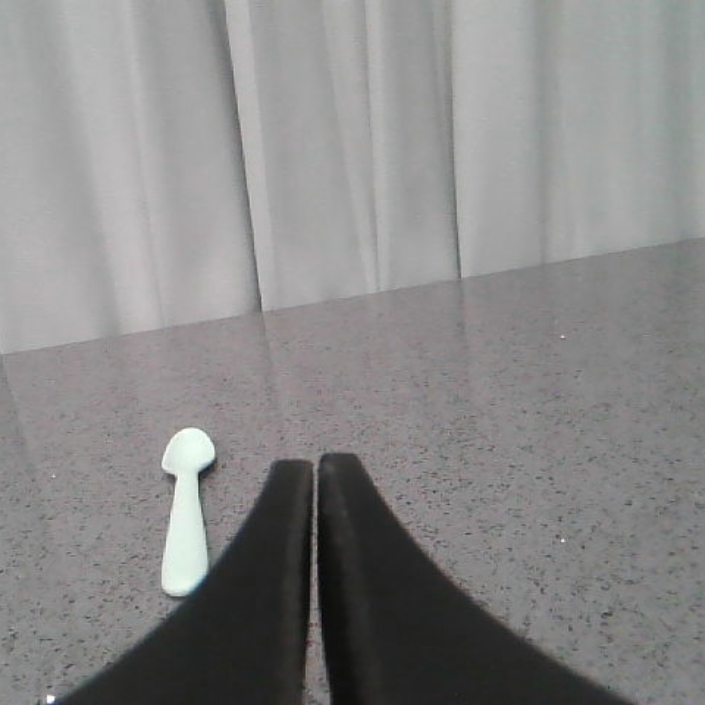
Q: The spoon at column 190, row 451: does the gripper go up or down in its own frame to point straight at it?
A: down
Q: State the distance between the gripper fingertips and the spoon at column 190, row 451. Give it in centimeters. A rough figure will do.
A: 34
